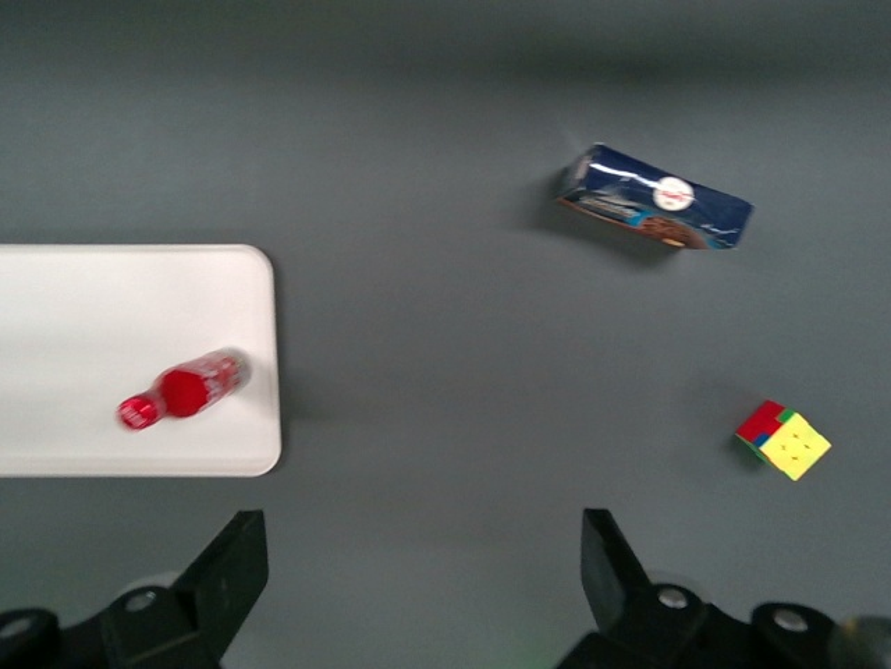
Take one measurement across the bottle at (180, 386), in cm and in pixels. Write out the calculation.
Real size ≈ 4.8 cm
Endpoints: (171, 367), (194, 412)
Apparent size = sqrt((194 - 171)^2 + (412 - 367)^2) = 51 px
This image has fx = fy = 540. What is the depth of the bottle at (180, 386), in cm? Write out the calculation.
Distance from the camera = focal length * real size / apparent size = 540 * 4.8 / 51 = 50.8 cm
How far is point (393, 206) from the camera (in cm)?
59.7
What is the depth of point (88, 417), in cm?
62.7
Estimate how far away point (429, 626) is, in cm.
66.6
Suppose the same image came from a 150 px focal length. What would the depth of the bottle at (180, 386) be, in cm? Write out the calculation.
Distance from the camera = focal length * real size / apparent size = 150 * 4.8 / 51 = 14.1 cm
